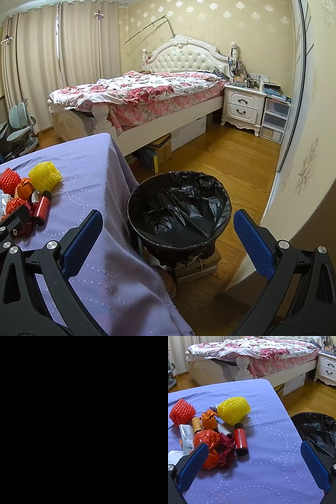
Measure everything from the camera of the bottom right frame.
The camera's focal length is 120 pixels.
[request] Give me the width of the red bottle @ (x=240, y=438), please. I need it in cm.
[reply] 2.2 cm.
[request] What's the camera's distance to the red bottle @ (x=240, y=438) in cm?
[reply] 21.0 cm.
